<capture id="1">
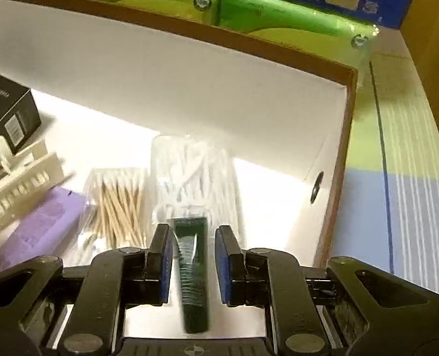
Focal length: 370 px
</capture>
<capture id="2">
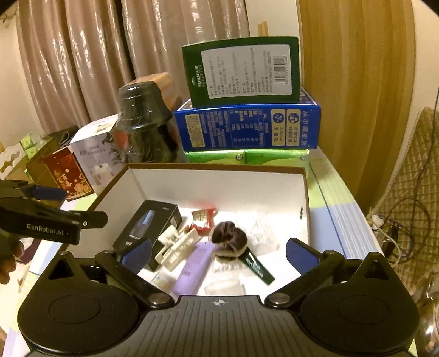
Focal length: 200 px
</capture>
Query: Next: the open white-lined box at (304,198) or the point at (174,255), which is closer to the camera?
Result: the open white-lined box at (304,198)
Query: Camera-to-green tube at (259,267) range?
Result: 290 mm
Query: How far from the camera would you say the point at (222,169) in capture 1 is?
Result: 267 mm
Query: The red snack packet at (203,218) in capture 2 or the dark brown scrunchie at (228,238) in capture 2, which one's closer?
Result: the dark brown scrunchie
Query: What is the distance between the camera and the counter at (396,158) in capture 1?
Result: 321 mm
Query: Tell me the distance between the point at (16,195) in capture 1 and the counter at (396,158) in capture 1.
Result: 318 mm
